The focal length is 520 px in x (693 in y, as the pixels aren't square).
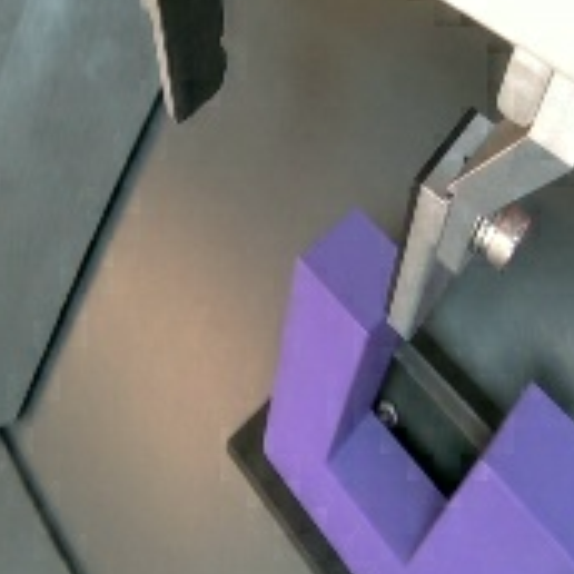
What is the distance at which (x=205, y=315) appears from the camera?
0.974 feet

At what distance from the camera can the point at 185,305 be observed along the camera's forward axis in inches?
11.96

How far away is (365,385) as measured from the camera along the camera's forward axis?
18.9 centimetres

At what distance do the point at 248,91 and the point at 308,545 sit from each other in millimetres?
181

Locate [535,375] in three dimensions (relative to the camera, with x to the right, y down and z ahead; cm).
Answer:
(10.4, 2.8, 22.2)

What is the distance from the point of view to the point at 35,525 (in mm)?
340

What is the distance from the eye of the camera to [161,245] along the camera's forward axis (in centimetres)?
31.3

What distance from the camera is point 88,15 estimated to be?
292mm

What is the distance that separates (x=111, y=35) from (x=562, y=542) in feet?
0.932

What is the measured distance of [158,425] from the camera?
30.9 centimetres

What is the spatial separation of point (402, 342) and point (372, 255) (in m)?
0.037

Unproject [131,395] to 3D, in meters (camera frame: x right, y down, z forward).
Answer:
(-0.096, 0.051, 0.319)

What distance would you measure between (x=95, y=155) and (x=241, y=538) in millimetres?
191

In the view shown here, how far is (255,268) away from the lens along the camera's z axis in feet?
0.930

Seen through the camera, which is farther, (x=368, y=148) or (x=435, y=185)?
(x=368, y=148)

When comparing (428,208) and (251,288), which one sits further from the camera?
(251,288)

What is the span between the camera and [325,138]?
269mm

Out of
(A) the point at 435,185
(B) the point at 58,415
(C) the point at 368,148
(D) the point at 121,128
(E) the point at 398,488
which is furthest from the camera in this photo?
(B) the point at 58,415

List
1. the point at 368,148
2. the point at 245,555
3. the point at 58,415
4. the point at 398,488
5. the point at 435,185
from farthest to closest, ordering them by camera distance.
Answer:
the point at 58,415 > the point at 245,555 > the point at 368,148 > the point at 398,488 > the point at 435,185

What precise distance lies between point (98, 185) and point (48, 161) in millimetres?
31

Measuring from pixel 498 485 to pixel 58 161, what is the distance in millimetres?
278

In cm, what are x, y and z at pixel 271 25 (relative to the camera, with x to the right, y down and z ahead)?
(-0.8, -10.8, 28.5)

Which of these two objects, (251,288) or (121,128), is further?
(121,128)
